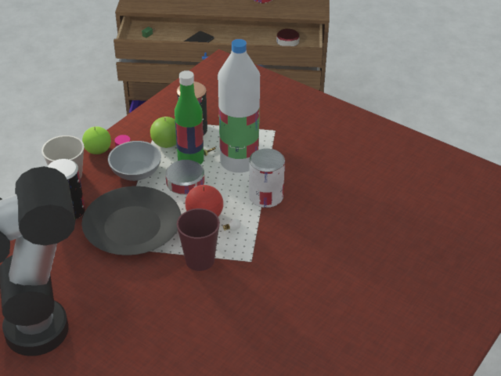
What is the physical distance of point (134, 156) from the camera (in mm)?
1931

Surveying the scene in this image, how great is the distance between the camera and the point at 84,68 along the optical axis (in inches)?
149.42

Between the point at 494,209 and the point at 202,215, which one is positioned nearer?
the point at 202,215

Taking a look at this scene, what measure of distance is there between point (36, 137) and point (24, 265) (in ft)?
6.879

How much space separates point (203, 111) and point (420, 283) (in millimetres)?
639

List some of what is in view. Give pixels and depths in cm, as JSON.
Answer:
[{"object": "bowl", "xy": [135, 160], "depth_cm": 192.9}, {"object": "plate", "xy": [131, 220], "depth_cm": 178.6}]

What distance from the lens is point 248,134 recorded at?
1841 mm

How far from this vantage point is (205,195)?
5.722 feet

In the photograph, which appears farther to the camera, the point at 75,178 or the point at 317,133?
the point at 317,133

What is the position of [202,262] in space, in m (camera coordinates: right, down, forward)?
(-0.094, 0.146, 1.667)

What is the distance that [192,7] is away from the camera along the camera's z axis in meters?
3.216

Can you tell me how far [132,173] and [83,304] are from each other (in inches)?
14.90

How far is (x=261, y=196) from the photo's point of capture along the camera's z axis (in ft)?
5.898

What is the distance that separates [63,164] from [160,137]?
10.62 inches

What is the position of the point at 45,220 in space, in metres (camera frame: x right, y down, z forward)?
(-0.322, 0.051, 1.339)

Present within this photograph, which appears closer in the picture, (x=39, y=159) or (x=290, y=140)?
(x=290, y=140)

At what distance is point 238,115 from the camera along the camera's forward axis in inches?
70.91

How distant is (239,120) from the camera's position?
180.9cm
